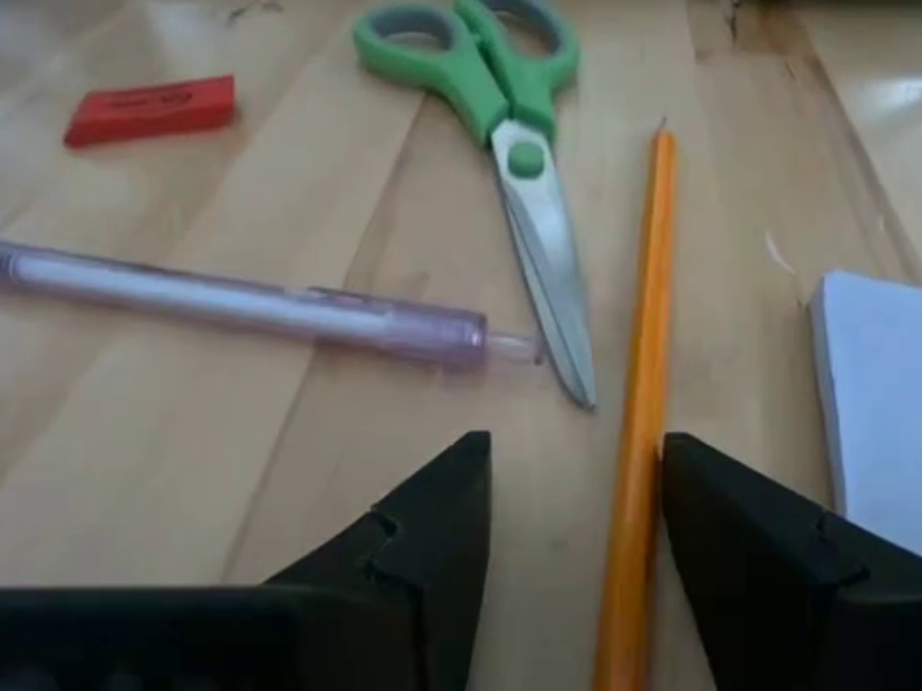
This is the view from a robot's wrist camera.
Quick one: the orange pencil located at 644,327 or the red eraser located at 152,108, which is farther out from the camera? red eraser
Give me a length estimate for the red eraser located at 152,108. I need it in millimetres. 49
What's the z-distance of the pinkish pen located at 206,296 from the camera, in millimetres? 137
